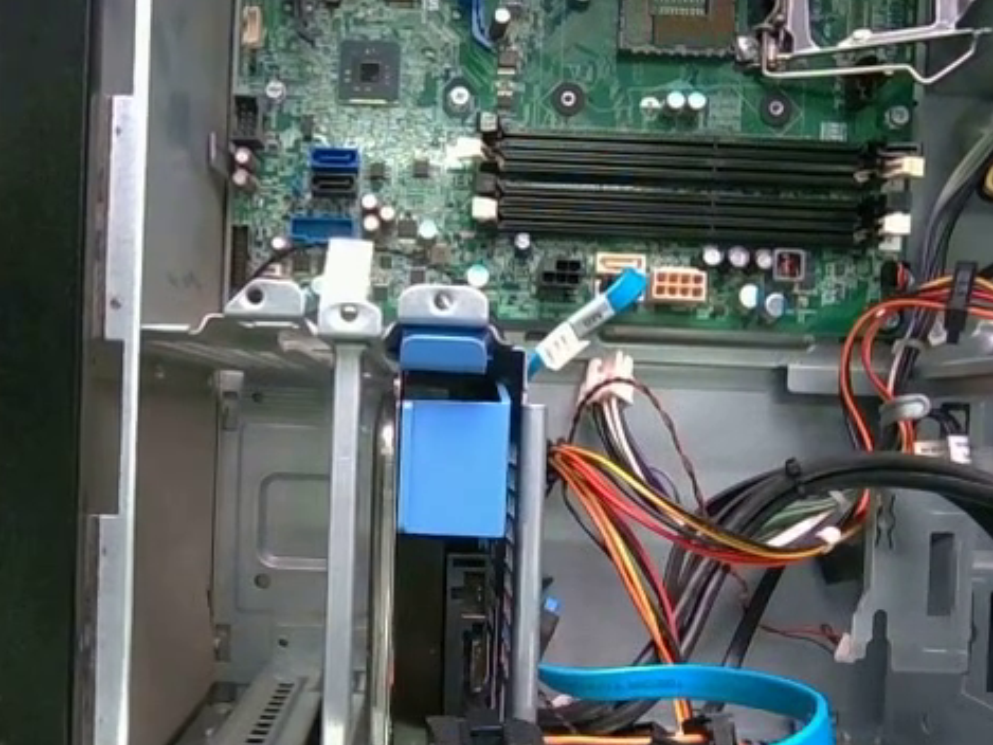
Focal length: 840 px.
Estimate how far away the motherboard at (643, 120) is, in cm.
30.0
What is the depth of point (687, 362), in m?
0.309
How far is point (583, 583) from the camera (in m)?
0.316
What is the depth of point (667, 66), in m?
0.299
